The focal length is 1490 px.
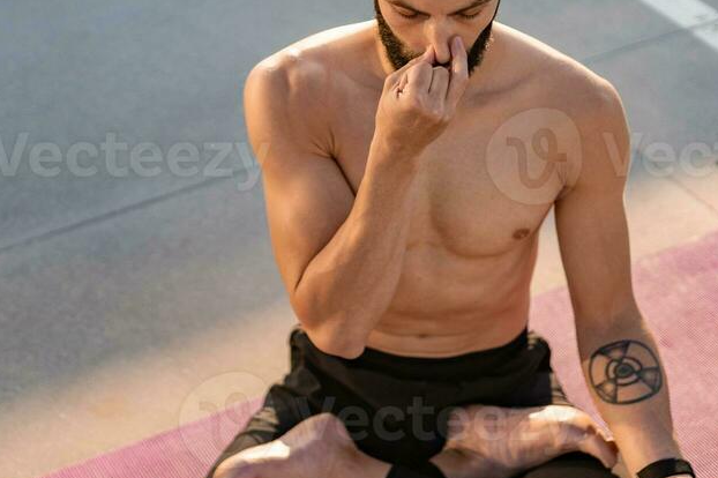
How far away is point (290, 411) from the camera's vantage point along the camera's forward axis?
319 centimetres

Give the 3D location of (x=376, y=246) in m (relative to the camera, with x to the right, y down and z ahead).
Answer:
(0.03, 0.01, 2.68)

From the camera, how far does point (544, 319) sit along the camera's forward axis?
3.86 meters

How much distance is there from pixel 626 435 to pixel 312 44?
98cm

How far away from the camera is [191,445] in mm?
3511

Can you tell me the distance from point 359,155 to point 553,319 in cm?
117

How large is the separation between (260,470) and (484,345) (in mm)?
549

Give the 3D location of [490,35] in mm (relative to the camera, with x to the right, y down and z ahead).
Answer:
(251, -391, 2859)

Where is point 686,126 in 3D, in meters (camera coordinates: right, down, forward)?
(1.01, -0.35, 4.65)

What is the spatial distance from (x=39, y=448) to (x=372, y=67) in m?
1.32

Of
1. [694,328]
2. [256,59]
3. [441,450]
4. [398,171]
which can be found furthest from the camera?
[256,59]

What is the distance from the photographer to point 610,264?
9.86 ft

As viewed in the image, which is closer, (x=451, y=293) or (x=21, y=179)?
(x=451, y=293)

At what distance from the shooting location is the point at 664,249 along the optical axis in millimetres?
4132

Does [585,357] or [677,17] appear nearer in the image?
[585,357]

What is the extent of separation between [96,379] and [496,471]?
3.75 ft

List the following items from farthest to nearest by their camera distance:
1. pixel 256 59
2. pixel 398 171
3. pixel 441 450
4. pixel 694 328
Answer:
pixel 256 59 > pixel 694 328 > pixel 441 450 > pixel 398 171

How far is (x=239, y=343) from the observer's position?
3.86 metres

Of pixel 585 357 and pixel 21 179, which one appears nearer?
pixel 585 357

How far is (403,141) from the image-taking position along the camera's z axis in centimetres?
255

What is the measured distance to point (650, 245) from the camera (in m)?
4.17

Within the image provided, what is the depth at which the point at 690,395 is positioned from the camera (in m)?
3.64

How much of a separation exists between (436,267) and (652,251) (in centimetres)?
135
